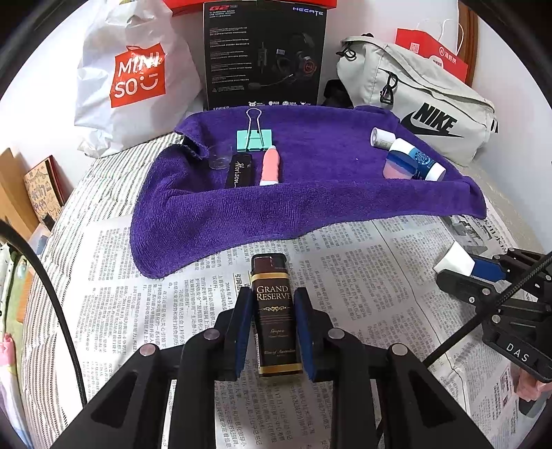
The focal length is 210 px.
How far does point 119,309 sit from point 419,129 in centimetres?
48.9

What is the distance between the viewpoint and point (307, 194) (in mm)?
141

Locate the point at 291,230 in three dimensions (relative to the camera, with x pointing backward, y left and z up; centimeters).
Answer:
(-15.4, -1.4, 0.7)

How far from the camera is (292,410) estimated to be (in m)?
0.083

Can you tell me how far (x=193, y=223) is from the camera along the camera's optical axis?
13.3 cm

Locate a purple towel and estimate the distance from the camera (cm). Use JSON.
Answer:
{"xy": [310, 200], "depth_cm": 14.4}

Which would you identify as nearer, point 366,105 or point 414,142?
point 414,142

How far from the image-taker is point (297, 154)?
23.1cm

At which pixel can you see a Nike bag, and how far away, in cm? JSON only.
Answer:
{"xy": [424, 100], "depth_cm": 24.3}

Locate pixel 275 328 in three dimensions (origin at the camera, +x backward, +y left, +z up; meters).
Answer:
(-0.109, -0.001, -0.049)

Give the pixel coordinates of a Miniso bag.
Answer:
(135, 76)

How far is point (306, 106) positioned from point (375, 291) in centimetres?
27.8

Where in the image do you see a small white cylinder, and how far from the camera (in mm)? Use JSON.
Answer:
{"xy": [381, 137], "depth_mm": 245}

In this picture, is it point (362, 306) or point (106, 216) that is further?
point (106, 216)

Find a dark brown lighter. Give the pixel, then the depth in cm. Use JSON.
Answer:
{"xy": [276, 314], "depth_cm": 11.3}

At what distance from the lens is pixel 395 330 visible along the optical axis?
4.37 inches

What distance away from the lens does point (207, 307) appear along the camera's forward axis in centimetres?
12.2

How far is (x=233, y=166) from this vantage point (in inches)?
7.56

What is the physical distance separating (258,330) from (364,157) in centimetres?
23.8

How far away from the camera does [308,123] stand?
11.17 inches

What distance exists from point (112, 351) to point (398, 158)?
29.6cm

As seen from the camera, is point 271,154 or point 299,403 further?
point 271,154

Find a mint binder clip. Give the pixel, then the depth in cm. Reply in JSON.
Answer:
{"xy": [254, 137], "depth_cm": 23.0}
